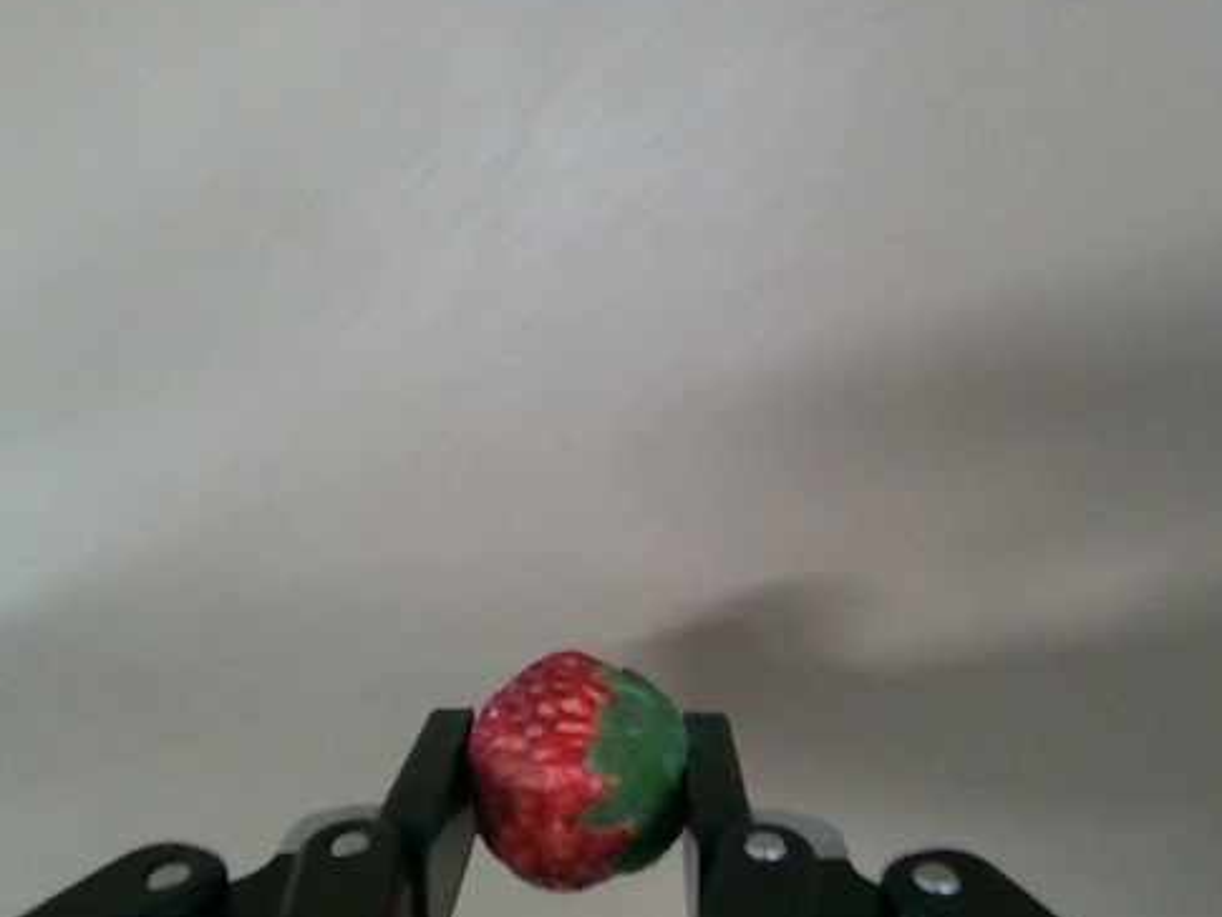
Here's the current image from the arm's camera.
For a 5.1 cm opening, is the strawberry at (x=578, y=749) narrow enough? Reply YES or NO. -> YES.
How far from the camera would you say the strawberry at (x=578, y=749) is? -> 131 mm.
